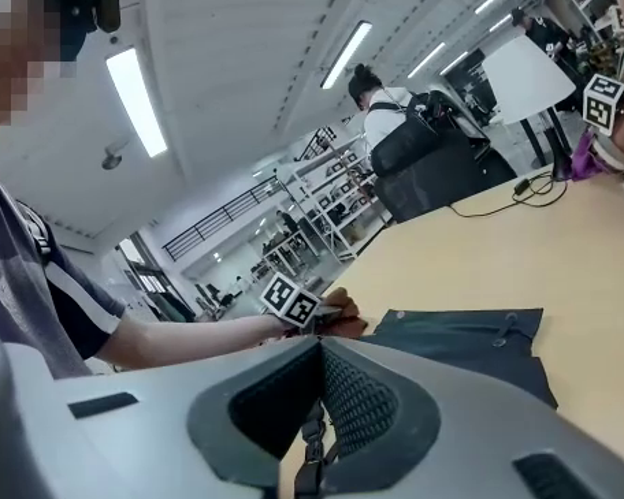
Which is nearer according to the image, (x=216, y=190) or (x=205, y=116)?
(x=205, y=116)

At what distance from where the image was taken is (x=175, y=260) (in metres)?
3.754

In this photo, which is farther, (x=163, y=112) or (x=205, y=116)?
(x=205, y=116)

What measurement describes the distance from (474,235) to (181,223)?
4569 mm

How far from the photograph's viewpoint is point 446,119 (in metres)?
0.722

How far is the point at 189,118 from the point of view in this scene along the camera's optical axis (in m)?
1.966

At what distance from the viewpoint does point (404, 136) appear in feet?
2.612

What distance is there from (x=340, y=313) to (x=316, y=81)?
3374 mm

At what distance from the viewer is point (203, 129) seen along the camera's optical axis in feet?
7.508

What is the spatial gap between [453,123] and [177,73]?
2218 mm

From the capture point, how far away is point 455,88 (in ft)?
11.625

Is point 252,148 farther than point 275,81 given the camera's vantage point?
Yes

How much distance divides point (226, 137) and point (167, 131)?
113.9 centimetres

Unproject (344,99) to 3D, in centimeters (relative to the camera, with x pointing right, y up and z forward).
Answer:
(63.6, 310.9, 365.2)

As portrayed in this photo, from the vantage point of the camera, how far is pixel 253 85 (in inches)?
84.30

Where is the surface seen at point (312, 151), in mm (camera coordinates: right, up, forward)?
(0, 2061, 4070)

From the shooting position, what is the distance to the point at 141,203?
2613 mm

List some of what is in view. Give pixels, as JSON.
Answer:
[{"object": "black strap", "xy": [309, 465]}]
